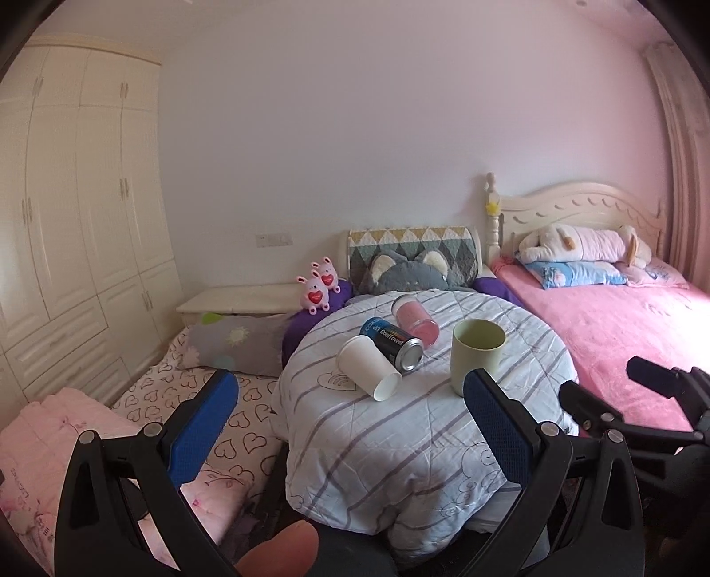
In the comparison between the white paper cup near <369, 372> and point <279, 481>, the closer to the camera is the white paper cup near <369, 372>.
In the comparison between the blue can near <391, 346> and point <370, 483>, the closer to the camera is point <370, 483>.
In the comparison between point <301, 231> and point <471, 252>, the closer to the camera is point <471, 252>.
